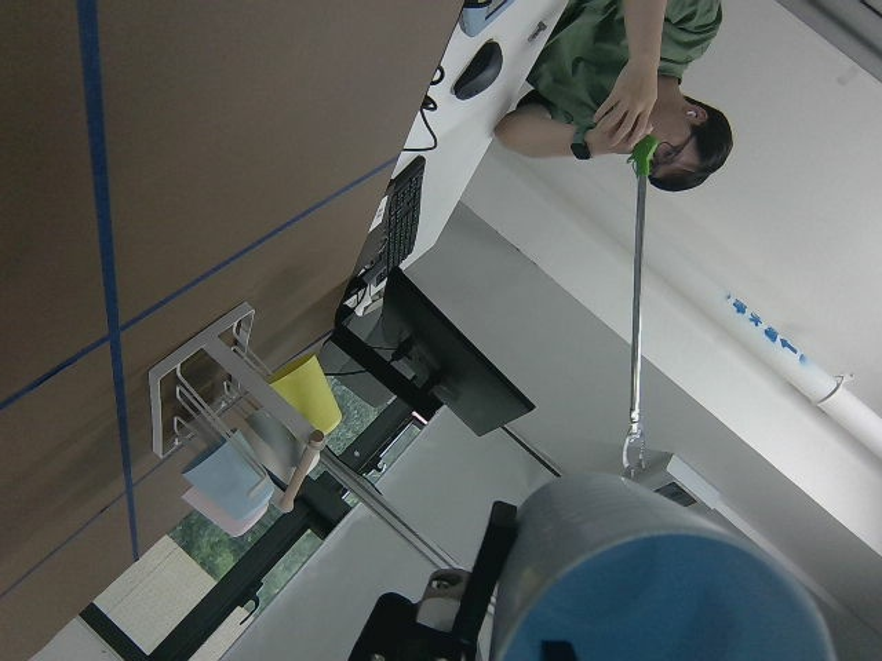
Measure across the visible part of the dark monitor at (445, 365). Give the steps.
Real size ≈ 31.3 cm
Opposite edges: (383, 302), (503, 423)
Size in the image = sqrt((503 - 383)^2 + (423 - 302)^2) = 170 px
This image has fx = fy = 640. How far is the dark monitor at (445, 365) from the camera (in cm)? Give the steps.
Depth = focal length * real size / size in the image = 640 * 31.3 / 170 = 117.8 cm
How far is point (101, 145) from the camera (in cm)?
37.1
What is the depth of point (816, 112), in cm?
219.1
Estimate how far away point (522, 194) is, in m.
2.538
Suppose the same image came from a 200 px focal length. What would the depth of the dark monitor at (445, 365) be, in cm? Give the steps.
Depth = focal length * real size / size in the image = 200 * 31.3 / 170 = 36.8 cm
